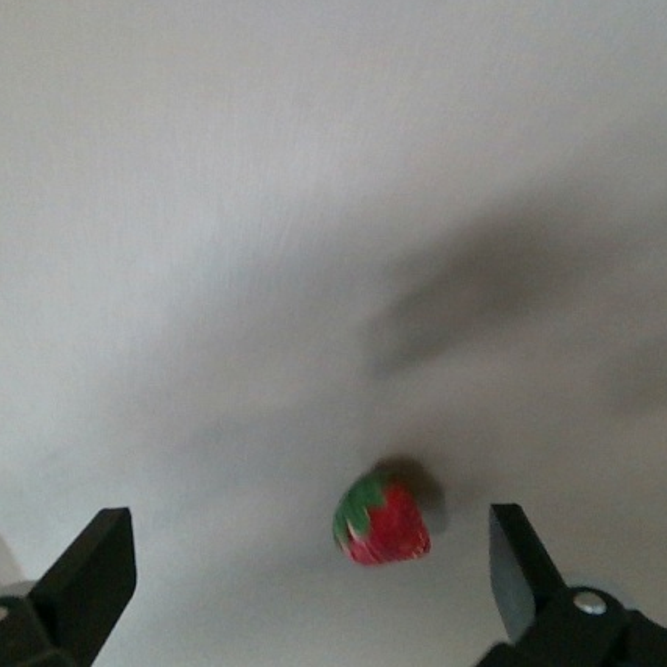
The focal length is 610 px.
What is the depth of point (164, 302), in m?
0.23
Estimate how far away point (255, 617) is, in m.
0.28
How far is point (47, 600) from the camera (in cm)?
11.2
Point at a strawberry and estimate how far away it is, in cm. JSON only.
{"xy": [377, 517], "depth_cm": 22.4}
